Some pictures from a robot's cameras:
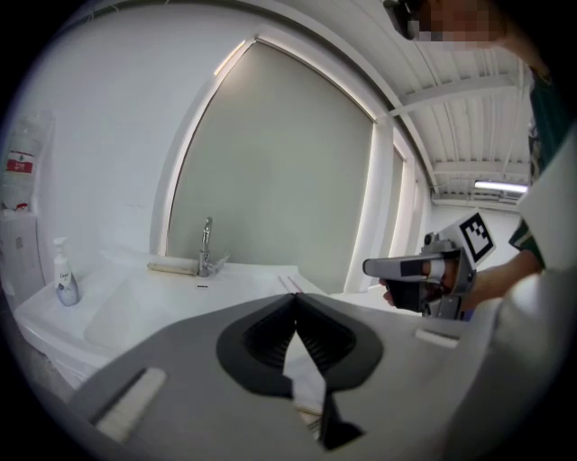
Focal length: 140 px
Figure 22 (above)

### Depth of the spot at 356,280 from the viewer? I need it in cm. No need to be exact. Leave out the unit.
127

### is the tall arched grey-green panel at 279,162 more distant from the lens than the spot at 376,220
no

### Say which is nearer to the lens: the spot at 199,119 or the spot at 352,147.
spot at 199,119

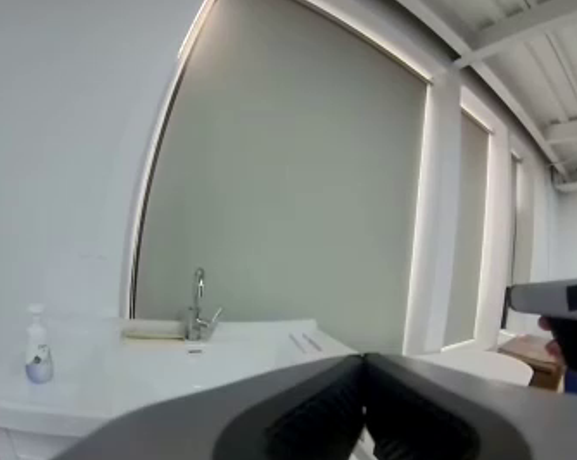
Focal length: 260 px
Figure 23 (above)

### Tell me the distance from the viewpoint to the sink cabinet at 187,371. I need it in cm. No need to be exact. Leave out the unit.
78

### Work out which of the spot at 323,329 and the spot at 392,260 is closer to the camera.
spot at 323,329

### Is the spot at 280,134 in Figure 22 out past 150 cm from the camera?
no

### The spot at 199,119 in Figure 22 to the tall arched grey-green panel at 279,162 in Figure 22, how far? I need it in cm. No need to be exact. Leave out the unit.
54

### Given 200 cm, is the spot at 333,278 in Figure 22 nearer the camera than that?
yes

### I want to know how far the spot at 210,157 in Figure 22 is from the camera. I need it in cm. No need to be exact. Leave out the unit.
61

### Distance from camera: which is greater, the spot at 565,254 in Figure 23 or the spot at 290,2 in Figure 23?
spot at 565,254 in Figure 23

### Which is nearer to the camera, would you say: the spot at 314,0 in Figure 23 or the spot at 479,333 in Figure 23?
spot at 314,0 in Figure 23

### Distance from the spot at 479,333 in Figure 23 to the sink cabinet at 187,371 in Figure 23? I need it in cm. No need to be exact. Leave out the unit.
240

